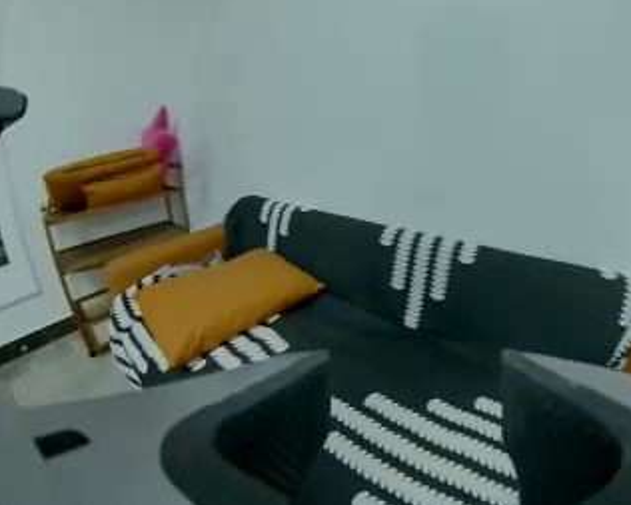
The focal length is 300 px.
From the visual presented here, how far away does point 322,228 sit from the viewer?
1.102 m

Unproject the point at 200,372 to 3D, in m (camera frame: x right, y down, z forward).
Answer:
(-0.314, 0.318, 0.820)

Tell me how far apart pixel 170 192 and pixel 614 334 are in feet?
6.000

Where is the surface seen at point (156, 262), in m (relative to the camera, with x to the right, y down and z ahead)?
(-0.618, 0.048, 1.192)

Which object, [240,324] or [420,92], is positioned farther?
[240,324]

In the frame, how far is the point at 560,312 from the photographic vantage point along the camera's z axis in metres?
0.593

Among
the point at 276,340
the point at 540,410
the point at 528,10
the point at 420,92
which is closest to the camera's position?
the point at 540,410

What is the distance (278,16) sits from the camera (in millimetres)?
992

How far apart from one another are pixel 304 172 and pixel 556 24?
95.3 cm

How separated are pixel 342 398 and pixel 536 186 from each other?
70.4 cm

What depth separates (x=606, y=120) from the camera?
430 mm

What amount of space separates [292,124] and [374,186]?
424 mm

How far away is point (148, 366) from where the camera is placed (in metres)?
0.889

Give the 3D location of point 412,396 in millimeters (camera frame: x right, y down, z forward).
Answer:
(206, 340, 655)

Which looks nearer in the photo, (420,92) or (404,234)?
(420,92)

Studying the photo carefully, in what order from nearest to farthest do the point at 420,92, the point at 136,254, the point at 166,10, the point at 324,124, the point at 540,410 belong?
the point at 540,410 < the point at 420,92 < the point at 324,124 < the point at 136,254 < the point at 166,10

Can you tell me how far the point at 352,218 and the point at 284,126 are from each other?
45.9cm

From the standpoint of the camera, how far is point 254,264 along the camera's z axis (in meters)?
1.107

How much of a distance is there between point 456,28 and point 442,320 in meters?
0.822

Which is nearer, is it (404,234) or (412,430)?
(412,430)

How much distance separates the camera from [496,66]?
22.27 inches

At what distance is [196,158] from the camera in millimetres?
1705

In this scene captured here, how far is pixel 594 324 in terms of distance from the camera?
1.755ft
